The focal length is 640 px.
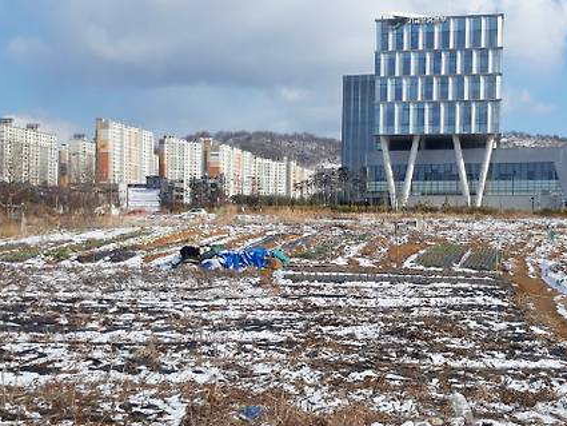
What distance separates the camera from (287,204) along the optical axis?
228ft

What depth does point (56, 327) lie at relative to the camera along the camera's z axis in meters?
9.39

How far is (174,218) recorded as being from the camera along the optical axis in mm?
46851

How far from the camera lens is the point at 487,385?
642cm

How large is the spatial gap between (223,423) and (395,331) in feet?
15.0

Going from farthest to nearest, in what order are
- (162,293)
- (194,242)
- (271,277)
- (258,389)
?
(194,242), (271,277), (162,293), (258,389)

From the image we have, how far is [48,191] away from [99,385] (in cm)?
5874

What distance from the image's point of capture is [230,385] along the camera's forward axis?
640 centimetres

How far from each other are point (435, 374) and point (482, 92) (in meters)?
63.0

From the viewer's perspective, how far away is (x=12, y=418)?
17.4ft

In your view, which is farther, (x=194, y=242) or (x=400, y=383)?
(x=194, y=242)

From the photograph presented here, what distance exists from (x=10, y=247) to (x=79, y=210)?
24.4 m

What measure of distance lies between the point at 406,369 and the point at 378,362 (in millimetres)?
423

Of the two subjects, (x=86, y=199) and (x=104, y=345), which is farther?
(x=86, y=199)

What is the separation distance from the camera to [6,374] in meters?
6.73

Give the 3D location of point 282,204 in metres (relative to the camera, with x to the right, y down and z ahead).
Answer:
(-0.11, -0.88, 70.31)

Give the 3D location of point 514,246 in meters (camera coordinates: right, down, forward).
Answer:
(9.36, 1.35, 25.45)

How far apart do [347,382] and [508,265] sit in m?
13.7

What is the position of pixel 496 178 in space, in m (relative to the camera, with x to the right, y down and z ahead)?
(23.83, -3.88, 70.19)

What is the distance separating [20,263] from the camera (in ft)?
60.6

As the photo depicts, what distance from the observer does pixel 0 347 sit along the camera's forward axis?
26.3 feet

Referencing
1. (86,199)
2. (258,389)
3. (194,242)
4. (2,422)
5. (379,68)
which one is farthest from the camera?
(379,68)

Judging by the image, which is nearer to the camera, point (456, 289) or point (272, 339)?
point (272, 339)
